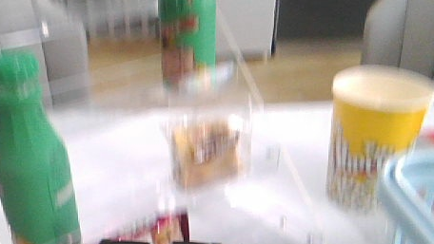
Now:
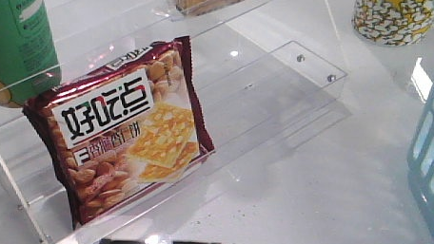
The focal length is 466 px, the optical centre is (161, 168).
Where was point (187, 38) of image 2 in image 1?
[185, 209]
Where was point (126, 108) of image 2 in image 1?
out of view
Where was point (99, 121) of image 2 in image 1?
out of view
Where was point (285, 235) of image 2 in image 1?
out of view
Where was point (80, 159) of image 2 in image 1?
out of view
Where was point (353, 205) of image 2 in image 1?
out of view
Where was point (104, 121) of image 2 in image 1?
out of view
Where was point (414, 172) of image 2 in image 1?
out of view
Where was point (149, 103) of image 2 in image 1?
out of view
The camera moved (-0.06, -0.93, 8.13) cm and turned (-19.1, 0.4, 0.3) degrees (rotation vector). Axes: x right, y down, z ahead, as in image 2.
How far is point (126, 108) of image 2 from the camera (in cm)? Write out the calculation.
Same point in image 1: out of view, so can't triangulate
Estimated depth ≈ 36.5 cm
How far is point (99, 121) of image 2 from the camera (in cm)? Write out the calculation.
Same point in image 1: out of view, so can't triangulate
Estimated depth ≈ 35.6 cm
